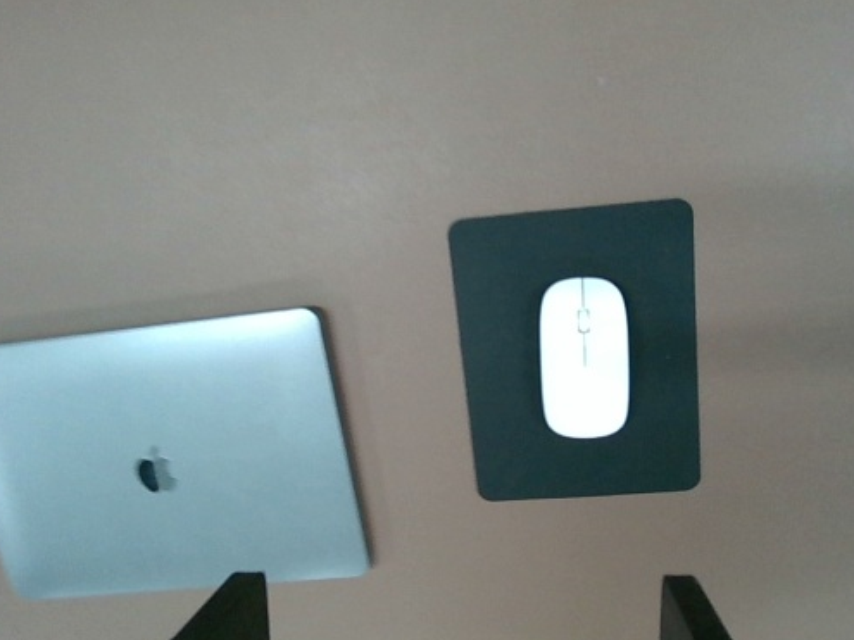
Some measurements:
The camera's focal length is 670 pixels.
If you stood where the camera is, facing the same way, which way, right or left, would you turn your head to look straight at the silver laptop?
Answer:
left
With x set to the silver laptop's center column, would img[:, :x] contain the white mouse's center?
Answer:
no
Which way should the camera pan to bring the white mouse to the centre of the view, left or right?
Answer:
right
